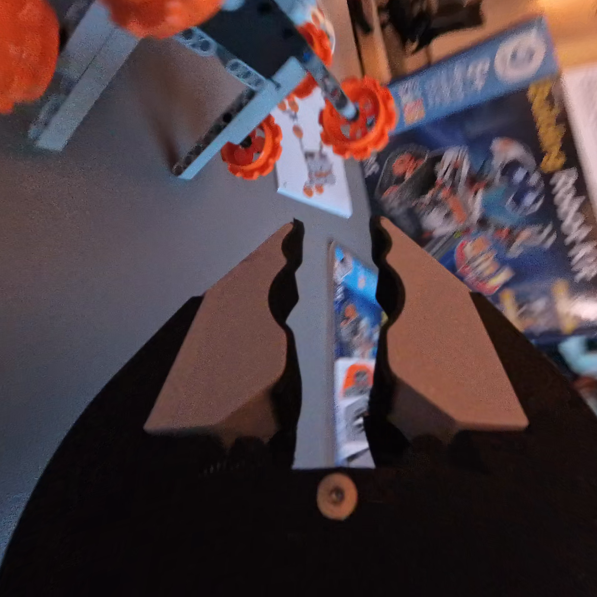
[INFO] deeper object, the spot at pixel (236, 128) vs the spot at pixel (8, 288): the spot at pixel (236, 128)
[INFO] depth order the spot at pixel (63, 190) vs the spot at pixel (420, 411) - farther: the spot at pixel (63, 190)
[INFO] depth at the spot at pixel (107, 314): 0.157 m
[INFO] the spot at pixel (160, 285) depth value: 0.177 m
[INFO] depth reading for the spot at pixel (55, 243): 0.144 m
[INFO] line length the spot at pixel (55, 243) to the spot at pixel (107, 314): 0.033 m
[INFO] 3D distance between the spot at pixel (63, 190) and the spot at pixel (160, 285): 0.055 m
